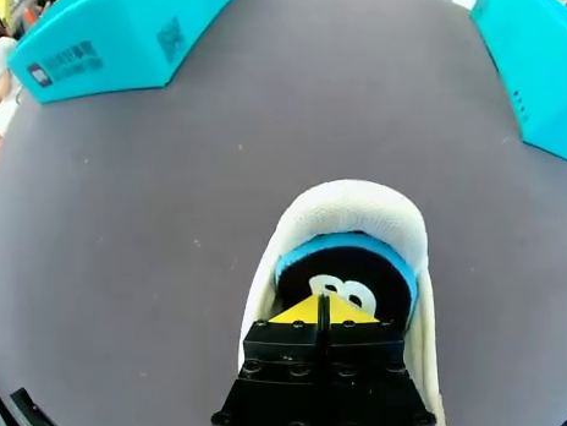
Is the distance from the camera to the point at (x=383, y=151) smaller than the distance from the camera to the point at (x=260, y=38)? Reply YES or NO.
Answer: YES
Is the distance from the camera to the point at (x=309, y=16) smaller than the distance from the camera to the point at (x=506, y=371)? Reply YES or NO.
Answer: NO
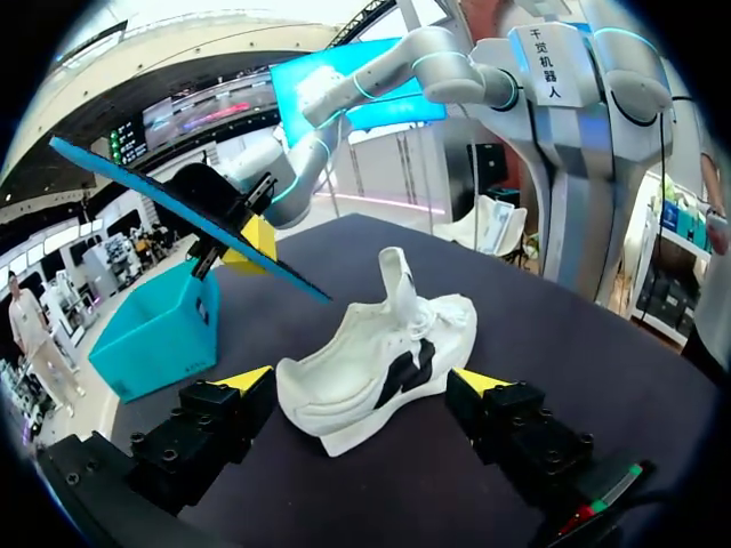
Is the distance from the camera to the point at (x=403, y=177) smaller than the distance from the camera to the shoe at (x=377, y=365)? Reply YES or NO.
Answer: NO
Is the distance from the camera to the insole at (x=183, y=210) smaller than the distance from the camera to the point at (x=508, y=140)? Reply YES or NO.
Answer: YES
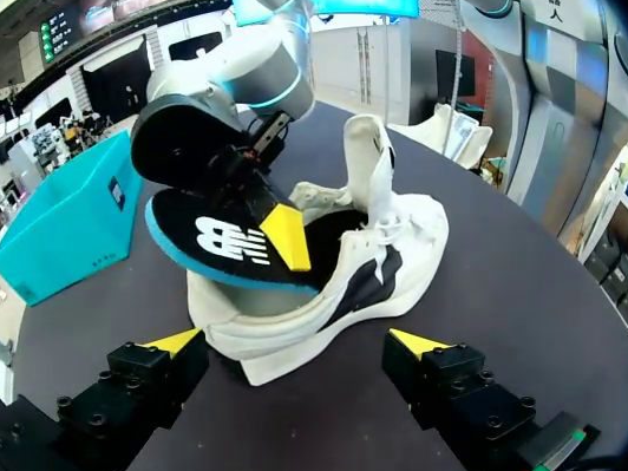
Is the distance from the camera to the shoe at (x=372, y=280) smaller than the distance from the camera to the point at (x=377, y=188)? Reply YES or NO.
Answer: NO
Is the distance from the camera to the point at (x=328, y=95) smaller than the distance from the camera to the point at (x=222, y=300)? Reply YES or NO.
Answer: NO
